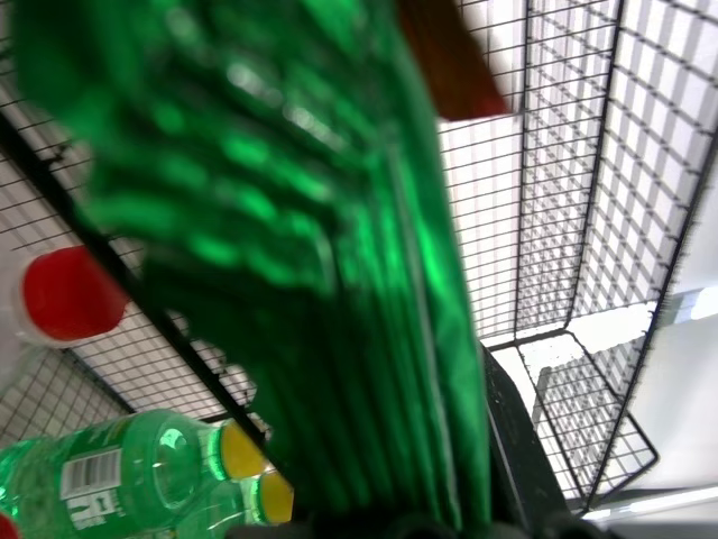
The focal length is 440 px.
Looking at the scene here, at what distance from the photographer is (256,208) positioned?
64 millimetres

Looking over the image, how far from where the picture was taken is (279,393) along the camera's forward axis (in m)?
0.06

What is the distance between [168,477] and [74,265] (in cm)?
12.2

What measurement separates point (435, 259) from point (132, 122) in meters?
0.05

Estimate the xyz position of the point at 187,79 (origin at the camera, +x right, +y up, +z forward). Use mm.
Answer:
(-24, 26, 60)

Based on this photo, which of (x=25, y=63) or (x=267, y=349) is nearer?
(x=267, y=349)

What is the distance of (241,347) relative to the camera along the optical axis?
6.4 cm

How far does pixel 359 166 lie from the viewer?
0.06m

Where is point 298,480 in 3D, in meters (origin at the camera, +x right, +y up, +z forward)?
(-0.008, -0.030, 0.062)

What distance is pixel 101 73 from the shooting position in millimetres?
63

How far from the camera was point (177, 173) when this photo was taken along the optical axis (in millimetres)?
62

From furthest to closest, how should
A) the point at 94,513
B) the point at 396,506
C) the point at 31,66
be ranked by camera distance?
1. the point at 94,513
2. the point at 31,66
3. the point at 396,506

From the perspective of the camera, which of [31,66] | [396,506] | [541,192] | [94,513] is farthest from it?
[541,192]

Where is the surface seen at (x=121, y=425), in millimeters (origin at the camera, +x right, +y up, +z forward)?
(-118, -77, 219)

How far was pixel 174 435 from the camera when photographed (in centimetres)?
22.0

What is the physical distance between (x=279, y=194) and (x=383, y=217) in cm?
1.6

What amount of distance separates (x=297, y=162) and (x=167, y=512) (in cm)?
21.6

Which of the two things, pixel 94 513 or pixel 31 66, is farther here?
pixel 94 513

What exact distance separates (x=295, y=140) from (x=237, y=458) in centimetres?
19.8

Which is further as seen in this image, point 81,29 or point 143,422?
point 143,422

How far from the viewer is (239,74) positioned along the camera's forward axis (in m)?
0.06

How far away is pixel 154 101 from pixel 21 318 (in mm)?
116

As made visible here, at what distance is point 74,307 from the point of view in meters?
0.14
